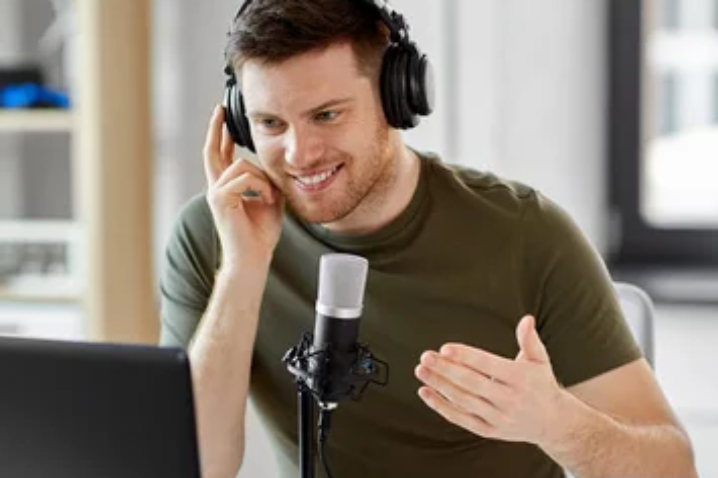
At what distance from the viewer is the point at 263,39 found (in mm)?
2086

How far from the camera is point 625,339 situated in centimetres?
214

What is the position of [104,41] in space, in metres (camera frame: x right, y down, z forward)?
(-0.56, -0.43, 3.83)

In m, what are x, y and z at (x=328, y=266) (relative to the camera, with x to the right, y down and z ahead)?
(-0.03, 0.03, 1.77)

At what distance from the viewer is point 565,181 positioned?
13.1ft

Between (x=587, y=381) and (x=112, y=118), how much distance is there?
199cm

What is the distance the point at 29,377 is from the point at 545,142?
8.50 ft

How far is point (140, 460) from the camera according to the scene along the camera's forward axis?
1.48 meters

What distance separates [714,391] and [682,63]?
77 cm

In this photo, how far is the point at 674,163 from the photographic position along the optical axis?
4080 millimetres

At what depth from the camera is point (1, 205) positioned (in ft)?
13.6

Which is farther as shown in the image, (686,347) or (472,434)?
(686,347)

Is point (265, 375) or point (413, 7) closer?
point (265, 375)

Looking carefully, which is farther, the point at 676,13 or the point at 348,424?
the point at 676,13

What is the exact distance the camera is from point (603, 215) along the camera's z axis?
4047 mm

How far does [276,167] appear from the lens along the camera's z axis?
84.9 inches

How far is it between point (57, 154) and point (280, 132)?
2.13m

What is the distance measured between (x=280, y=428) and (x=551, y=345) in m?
0.35

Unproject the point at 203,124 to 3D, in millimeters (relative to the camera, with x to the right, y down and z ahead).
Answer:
(-368, -270, 4124)

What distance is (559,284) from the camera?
2.17m

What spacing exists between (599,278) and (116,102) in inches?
76.4
